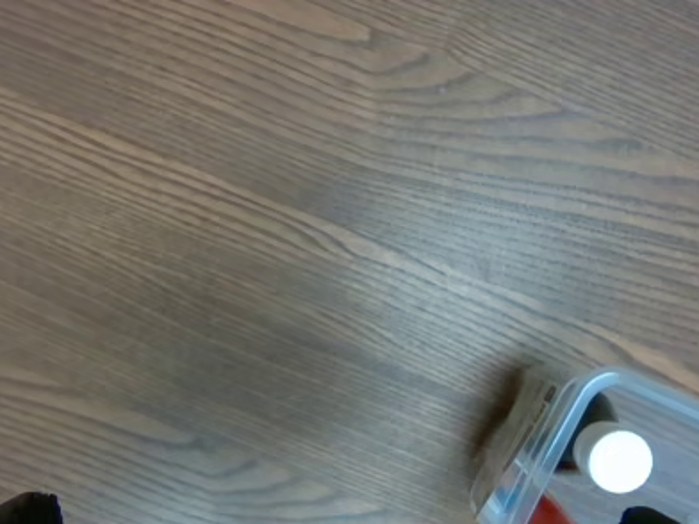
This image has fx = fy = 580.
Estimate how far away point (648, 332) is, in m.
0.376
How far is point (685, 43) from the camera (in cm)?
36.2
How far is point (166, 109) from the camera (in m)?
0.361
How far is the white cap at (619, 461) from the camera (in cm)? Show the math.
Physical span ≈ 3.4 cm
Opposite edges: (584, 429), (642, 482)
Span in the image = √((642 − 584)² + (482 − 429)²) = 79 px
Distance from the camera = focal length × physical span ÷ span in the image = 580 × 3.4 ÷ 79 = 25.0 cm
